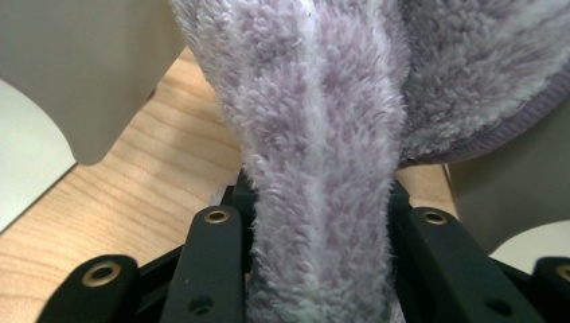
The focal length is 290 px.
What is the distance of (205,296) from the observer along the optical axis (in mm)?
50

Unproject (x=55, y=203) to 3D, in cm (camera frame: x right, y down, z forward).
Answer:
(-8.7, 1.6, 11.0)

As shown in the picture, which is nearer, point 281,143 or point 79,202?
point 281,143

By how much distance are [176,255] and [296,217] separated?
30 mm

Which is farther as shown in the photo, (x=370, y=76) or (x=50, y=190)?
(x=50, y=190)

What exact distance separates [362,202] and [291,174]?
1.8 cm

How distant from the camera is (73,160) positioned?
12.0 centimetres

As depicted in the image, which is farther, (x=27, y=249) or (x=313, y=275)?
(x=27, y=249)

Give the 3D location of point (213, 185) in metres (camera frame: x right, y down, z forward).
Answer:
(-0.029, 0.010, 0.120)

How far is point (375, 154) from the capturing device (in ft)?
0.224

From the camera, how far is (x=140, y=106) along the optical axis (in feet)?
0.448

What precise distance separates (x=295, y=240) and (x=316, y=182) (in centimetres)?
1.4

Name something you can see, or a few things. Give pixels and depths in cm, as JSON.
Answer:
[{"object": "lilac towel", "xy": [323, 167], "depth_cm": 6.7}]

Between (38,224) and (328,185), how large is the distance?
0.109 meters

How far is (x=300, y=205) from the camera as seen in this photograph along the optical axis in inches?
2.64

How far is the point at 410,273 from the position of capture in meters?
0.069

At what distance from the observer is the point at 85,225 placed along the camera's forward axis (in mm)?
107

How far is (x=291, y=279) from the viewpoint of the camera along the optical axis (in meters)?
0.066
